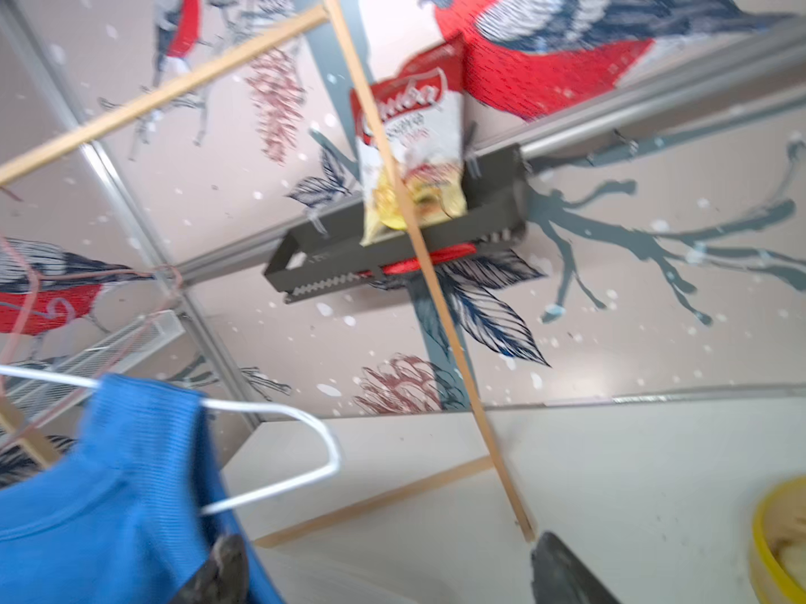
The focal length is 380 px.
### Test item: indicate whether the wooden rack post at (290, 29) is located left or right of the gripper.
left

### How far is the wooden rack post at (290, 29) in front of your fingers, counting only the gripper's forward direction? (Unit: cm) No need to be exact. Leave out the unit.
38

